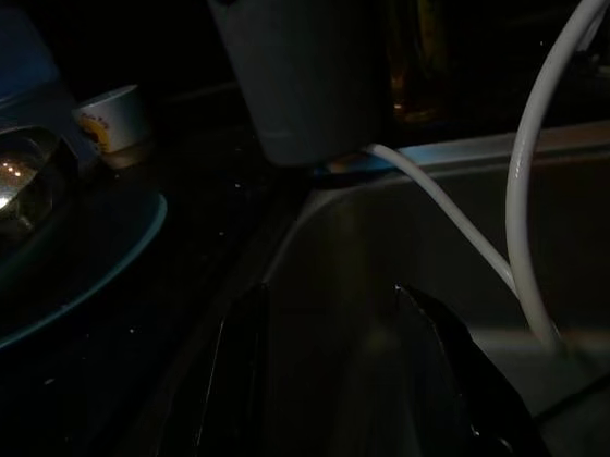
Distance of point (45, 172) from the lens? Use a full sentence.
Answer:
The camera sees point (45, 172) at a depth of 275 millimeters.
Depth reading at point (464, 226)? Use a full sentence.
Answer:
Point (464, 226) appears at a camera distance of 355 millimeters.
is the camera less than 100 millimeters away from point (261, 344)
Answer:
yes
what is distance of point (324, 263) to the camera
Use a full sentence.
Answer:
Along the camera's viewing axis, point (324, 263) is 370 millimeters out.
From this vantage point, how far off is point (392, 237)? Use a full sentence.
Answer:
Along the camera's viewing axis, point (392, 237) is 394 millimeters out.
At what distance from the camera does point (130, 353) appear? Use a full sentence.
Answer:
The depth of point (130, 353) is 225 millimeters.
